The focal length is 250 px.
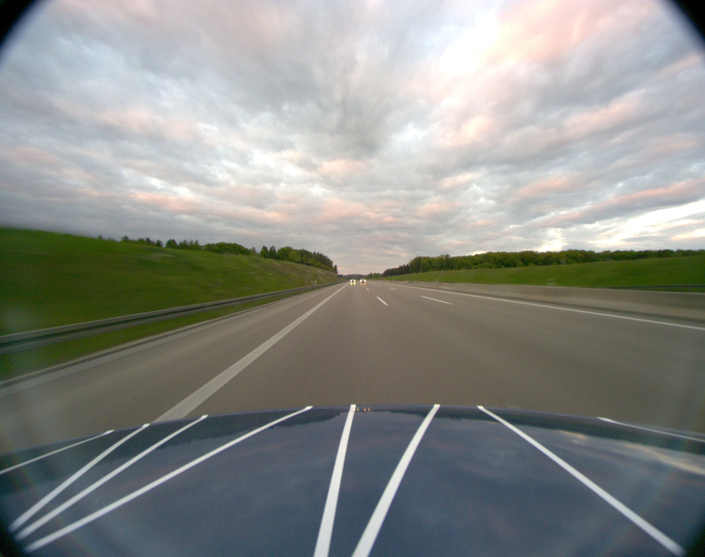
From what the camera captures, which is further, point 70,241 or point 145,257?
point 145,257

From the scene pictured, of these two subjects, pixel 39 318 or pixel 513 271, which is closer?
pixel 39 318

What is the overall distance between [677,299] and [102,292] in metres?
20.5

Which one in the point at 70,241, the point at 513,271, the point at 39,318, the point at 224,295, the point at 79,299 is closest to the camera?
the point at 39,318

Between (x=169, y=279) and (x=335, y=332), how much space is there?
12.0 meters

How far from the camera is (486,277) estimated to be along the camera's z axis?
204ft

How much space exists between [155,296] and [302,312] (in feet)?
23.1

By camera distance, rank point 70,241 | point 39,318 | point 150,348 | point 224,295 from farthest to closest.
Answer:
point 224,295 → point 70,241 → point 39,318 → point 150,348

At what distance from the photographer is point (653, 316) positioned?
8346mm

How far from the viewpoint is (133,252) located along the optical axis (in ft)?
49.9

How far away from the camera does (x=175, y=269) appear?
16.3 m

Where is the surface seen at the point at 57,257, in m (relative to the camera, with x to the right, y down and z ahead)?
(-12.00, -0.95, 10.03)

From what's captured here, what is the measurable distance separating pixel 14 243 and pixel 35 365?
793cm

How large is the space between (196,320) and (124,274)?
5.93 metres

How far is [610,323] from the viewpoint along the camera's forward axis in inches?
317

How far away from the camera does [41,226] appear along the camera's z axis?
11.6 metres

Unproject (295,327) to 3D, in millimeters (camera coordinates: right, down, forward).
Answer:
(-2074, 1621, 8807)

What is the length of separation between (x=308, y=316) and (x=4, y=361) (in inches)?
316

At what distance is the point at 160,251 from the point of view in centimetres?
1823

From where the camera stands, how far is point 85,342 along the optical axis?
197 inches

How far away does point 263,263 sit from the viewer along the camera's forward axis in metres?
37.5

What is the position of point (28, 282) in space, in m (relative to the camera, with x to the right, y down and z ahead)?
(-10.71, 0.05, 8.14)

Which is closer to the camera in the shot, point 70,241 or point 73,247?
point 73,247
